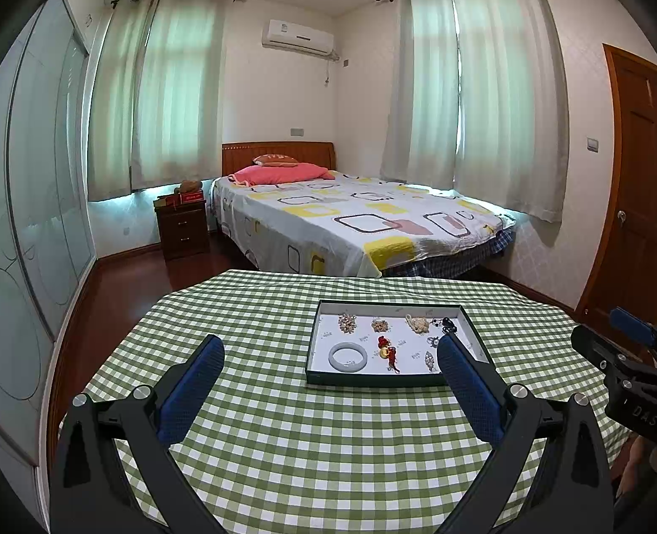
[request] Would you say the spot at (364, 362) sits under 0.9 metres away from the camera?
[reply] yes
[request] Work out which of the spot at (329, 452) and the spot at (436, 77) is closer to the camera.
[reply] the spot at (329, 452)
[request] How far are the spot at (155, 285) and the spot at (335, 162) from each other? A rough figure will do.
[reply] around 2.4 metres
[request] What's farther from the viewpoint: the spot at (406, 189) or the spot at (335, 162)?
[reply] the spot at (335, 162)
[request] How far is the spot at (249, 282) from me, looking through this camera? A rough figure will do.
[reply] around 0.7 metres
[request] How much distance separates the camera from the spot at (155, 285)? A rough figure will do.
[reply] around 1.6 metres
